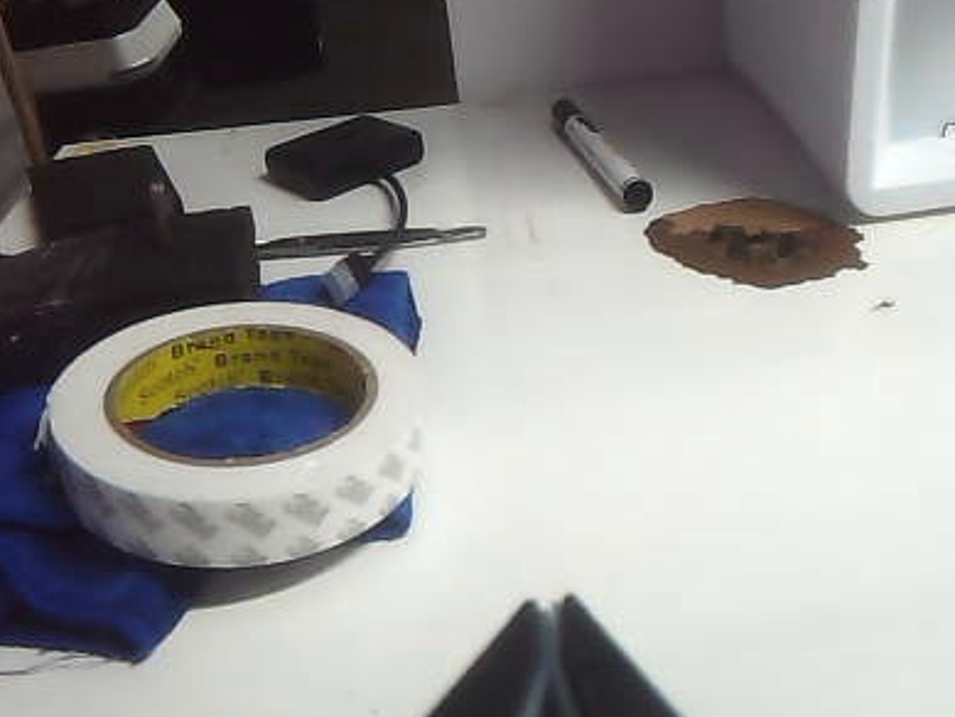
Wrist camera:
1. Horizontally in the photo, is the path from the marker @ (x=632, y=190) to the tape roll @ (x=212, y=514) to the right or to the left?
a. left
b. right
a. left
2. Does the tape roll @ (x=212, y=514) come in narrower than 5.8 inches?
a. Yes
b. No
a. Yes
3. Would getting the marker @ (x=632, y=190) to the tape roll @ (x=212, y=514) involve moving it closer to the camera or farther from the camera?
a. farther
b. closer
b. closer
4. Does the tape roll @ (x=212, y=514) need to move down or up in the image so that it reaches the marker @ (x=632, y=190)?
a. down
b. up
b. up
